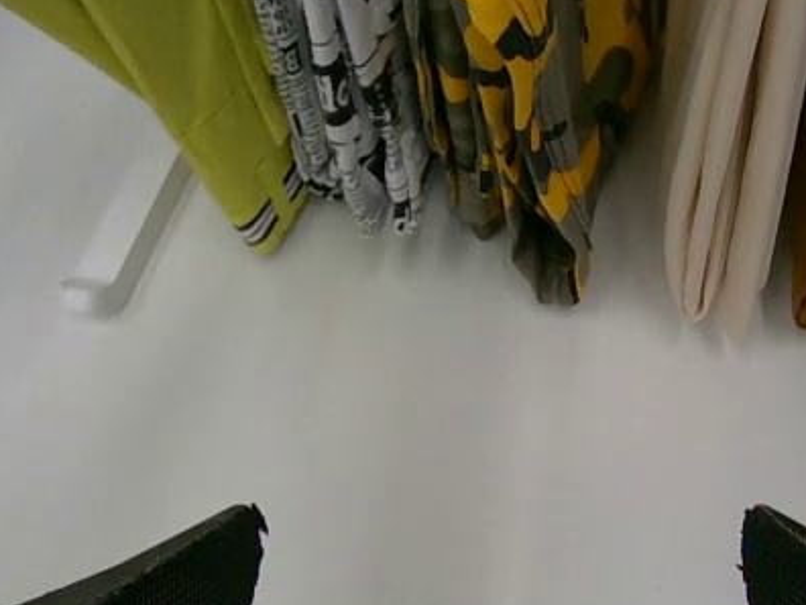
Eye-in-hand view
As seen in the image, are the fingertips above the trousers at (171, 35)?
no
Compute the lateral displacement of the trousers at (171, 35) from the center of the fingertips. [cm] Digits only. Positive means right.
-15.7
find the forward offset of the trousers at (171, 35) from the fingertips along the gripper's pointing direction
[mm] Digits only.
293
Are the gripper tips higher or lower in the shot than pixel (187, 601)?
higher
